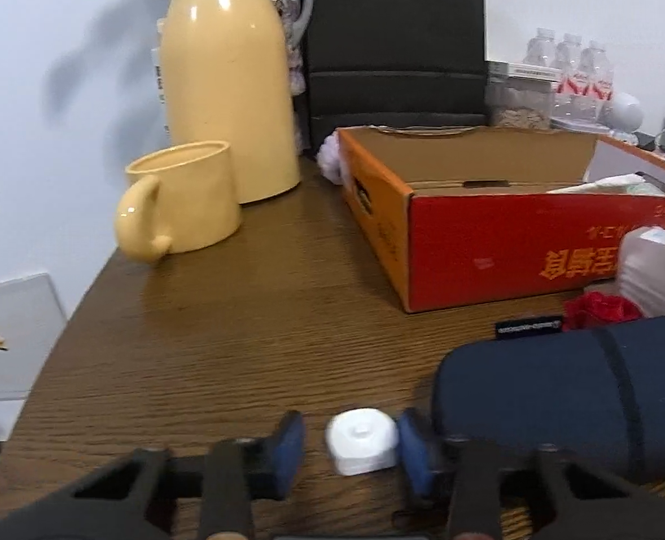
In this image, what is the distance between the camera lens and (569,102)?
2.043 ft

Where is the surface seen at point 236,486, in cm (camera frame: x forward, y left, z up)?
(7.4, 2.0, -4.3)

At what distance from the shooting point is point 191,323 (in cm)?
24.7

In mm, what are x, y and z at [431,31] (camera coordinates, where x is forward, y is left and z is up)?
(509, -131, 339)

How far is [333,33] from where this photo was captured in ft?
1.665

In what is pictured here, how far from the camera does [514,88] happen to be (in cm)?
53.9

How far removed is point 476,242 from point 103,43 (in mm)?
678

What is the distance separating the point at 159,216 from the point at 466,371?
0.886 ft

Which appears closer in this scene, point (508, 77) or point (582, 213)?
point (582, 213)

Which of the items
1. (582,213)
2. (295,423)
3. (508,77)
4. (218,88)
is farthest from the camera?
(508,77)

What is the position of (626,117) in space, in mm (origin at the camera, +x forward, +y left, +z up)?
(623, -555, 316)

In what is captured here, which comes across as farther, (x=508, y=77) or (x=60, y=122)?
(x=60, y=122)

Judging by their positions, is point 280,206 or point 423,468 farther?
point 280,206

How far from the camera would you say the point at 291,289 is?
10.71 inches

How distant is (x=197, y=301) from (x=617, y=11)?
91.1cm

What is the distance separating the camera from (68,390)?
19.7cm

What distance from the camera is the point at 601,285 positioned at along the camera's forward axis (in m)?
0.245

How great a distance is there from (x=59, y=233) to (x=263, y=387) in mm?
711

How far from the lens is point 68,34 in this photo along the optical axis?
527 mm

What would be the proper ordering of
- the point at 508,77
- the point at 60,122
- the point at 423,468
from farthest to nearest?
the point at 60,122
the point at 508,77
the point at 423,468

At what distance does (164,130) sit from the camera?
25.01 inches

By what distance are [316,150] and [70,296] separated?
0.587 meters

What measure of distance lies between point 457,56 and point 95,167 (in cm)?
61.3
